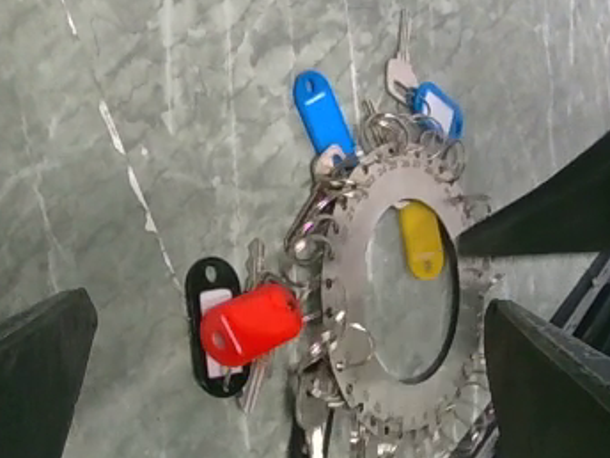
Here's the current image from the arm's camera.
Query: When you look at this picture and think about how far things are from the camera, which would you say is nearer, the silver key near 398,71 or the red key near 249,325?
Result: red key
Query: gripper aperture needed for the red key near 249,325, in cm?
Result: 2.1
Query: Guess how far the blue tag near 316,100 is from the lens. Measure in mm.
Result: 295
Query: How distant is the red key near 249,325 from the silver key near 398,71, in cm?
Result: 17.0
